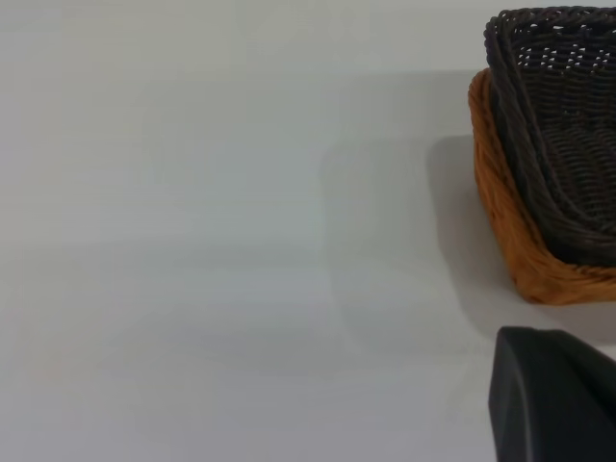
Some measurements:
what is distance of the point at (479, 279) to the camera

Around 50.5 cm

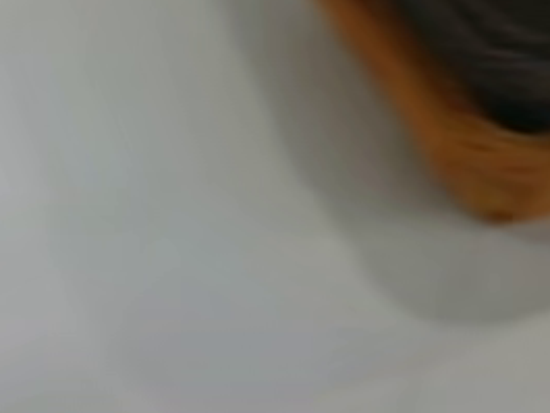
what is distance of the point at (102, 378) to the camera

Around 46.8 cm

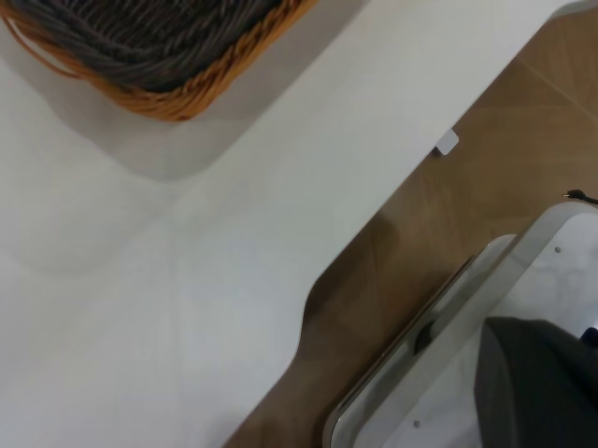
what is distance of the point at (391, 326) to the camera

Around 136.7 cm

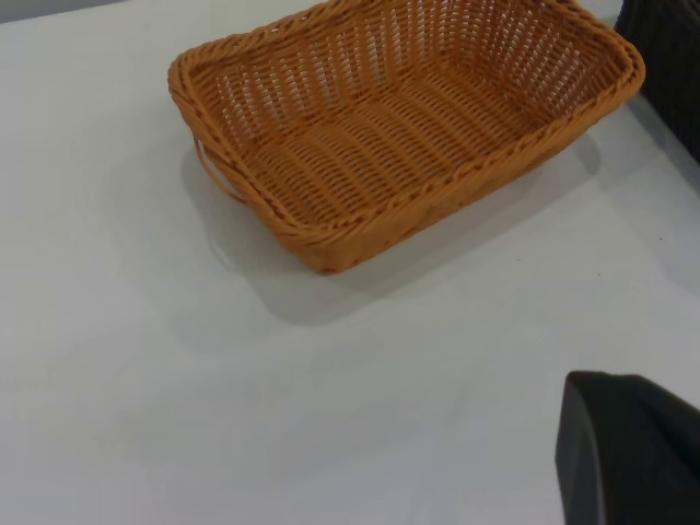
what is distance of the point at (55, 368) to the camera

Around 41.2 cm

